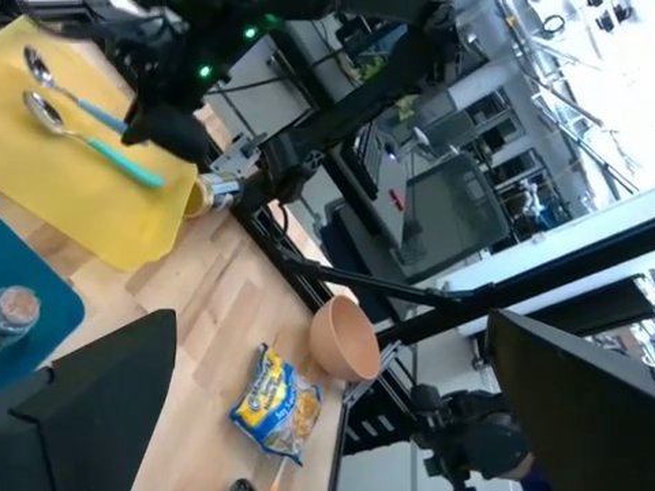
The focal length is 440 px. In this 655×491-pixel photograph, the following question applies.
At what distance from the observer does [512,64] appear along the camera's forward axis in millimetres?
4316

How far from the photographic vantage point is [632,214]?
12.544 ft

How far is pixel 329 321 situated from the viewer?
711 millimetres

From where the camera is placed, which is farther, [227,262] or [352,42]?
[352,42]

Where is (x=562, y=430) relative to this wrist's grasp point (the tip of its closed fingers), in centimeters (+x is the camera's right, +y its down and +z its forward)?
(4.2, 1.4, -2.5)

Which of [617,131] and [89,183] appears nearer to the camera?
[89,183]

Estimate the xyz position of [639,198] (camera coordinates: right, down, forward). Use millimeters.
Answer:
(2549, -385, 3800)

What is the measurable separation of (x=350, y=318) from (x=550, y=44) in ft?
14.635

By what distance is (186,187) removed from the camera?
1.884 ft

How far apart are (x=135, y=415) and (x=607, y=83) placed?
16.428 feet

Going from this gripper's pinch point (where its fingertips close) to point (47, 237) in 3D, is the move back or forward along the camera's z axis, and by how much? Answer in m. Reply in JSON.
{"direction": "forward", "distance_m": 0.318}

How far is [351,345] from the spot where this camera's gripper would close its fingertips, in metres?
0.699

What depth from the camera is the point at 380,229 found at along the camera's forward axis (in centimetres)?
124.9

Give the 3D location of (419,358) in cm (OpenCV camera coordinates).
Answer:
(69.9, 86.4, 343.8)

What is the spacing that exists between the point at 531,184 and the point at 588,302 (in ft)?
4.005

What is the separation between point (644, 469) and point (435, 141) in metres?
4.561

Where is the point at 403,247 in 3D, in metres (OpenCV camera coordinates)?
(0.375, 0.011, 2.254)

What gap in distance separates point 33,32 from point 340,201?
1.559 meters

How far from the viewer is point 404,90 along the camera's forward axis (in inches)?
23.39

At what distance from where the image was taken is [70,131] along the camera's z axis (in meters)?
0.502

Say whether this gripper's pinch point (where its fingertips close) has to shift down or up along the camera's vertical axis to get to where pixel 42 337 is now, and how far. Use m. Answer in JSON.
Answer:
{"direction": "down", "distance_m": 0.059}

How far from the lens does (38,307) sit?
331 millimetres

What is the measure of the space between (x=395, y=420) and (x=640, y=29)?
452.8 centimetres

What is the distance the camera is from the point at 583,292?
4.035 metres

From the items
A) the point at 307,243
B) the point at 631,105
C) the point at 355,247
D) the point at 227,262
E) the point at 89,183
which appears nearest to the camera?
the point at 89,183

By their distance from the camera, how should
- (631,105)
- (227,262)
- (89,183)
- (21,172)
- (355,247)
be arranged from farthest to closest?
1. (631,105)
2. (355,247)
3. (227,262)
4. (89,183)
5. (21,172)

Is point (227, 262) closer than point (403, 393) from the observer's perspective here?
Yes
